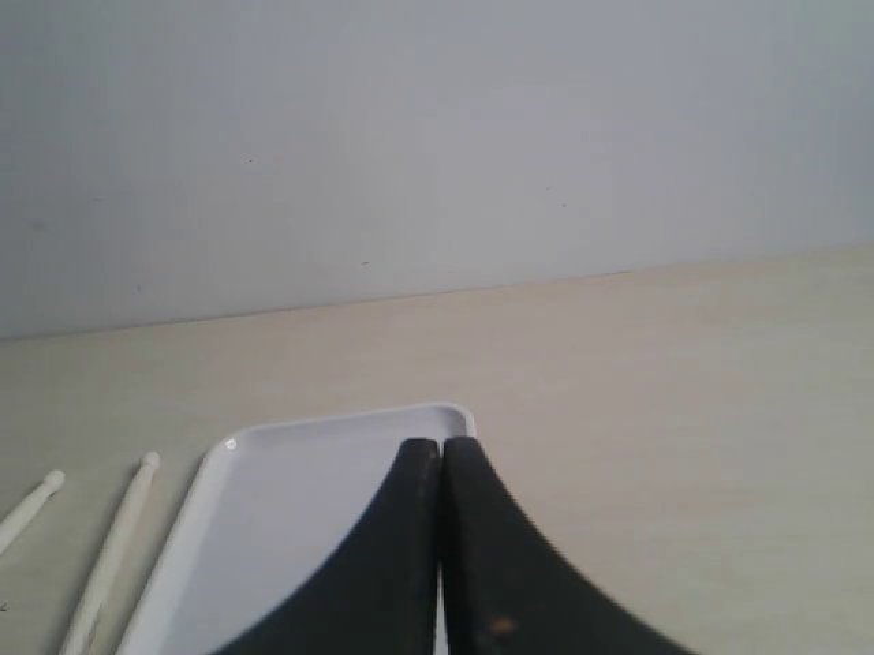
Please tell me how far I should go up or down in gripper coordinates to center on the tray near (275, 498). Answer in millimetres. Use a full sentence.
The gripper's vertical error to the tray near (275, 498), expressed in its own frame, is 202 millimeters down.
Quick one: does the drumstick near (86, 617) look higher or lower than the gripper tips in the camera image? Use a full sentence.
In the camera image, the drumstick near (86, 617) appears lower than the gripper tips.
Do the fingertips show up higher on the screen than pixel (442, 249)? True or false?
False.
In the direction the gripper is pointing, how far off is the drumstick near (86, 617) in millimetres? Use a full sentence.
The fingertips would draw level with the drumstick near (86, 617) after a forward move of 187 millimeters.
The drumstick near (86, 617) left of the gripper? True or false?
True
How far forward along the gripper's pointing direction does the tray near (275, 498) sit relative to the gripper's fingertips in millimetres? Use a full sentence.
The forward distance from the fingertips along the gripper's pointing direction to the tray is 268 millimeters.
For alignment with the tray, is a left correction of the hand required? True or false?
True
